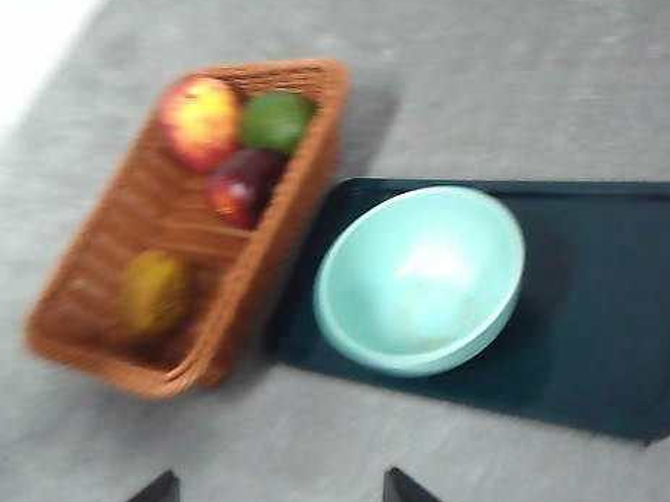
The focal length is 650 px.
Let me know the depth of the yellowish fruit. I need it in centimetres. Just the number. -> 48.1
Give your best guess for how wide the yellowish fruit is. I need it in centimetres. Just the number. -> 5.2
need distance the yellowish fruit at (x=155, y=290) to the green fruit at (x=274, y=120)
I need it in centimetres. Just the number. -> 15.9
